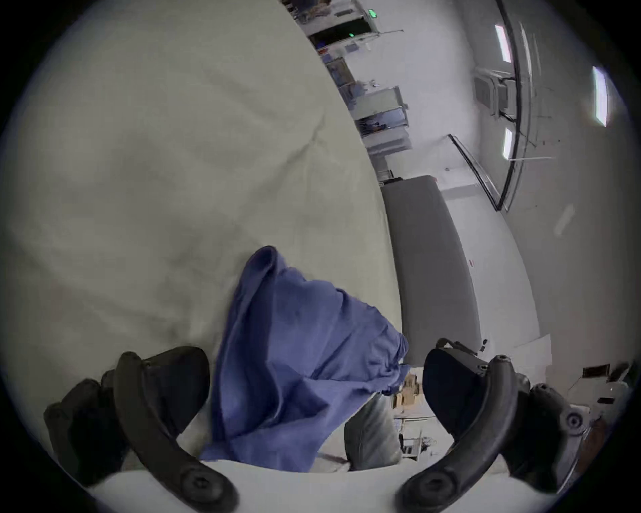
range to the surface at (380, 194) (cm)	136.7
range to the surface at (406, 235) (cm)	128.4
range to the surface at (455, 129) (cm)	530.4
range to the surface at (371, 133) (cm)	666.9
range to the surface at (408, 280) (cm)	113.8
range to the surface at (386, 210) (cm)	146.9
